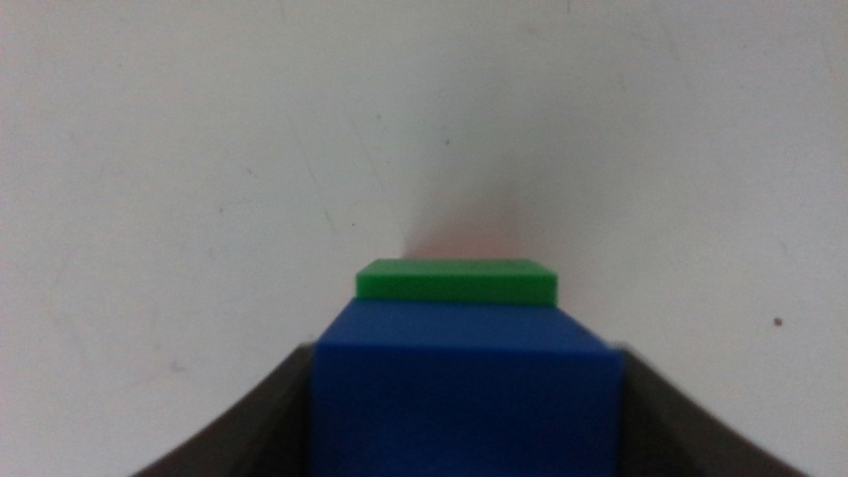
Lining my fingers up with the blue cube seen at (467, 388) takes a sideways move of 0.001m to the right.
